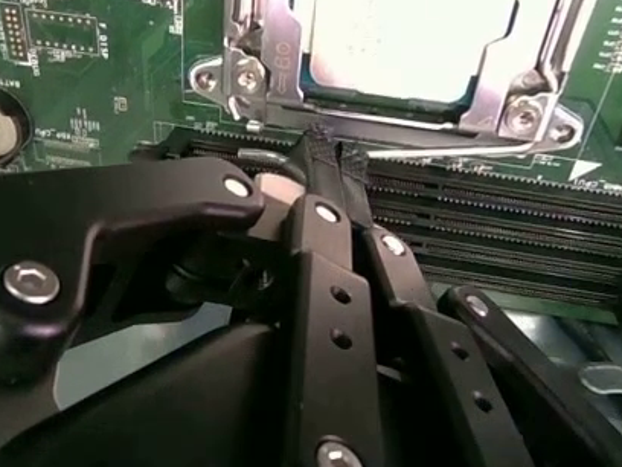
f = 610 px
Measured from the camera, the silver cpu cover @ (250, 32) is 0.147 m away.
The camera is separated from the spot at pixel (325, 286) by 0.093 m.
The range from the camera to the spot at pixel (234, 409) is 0.074 m.
